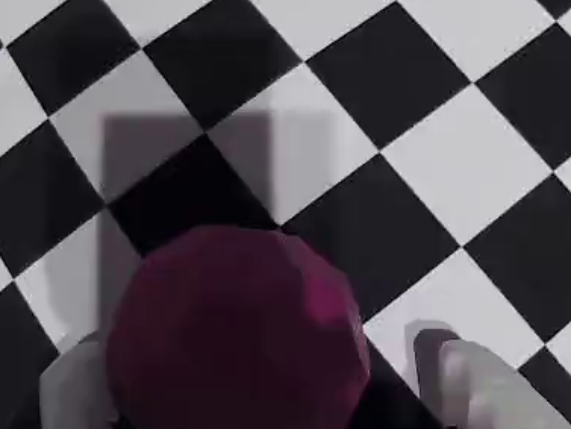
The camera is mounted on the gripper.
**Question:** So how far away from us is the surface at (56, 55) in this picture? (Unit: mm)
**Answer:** 144

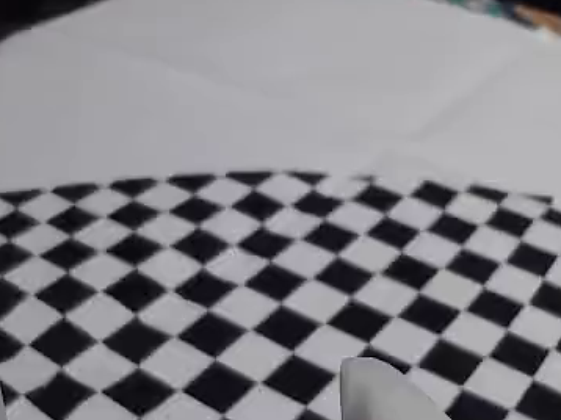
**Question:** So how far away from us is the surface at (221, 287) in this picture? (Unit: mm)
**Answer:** 348

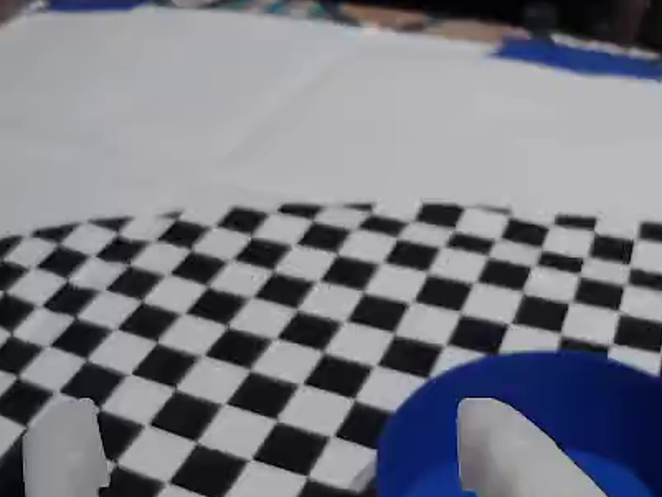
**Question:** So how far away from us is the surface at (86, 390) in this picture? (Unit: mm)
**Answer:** 316

